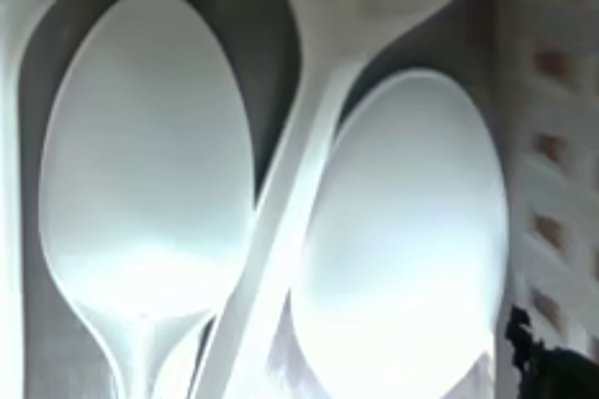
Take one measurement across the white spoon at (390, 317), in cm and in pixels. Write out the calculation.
Actual size ~ 3.8 cm
Edges: (292, 298), (491, 338)
Apparent size = sqrt((491 - 292)**2 + (338 - 298)**2) = 203 px
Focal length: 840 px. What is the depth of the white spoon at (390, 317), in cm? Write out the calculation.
Depth = focal length * actual size / apparent size = 840 * 3.8 / 203 = 15.7 cm
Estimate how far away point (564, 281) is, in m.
0.14
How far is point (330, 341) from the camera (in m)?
0.15
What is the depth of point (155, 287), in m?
0.15
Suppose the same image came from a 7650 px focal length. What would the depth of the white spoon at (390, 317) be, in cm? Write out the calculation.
Depth = focal length * actual size / apparent size = 7650 * 3.8 / 203 = 143.2 cm
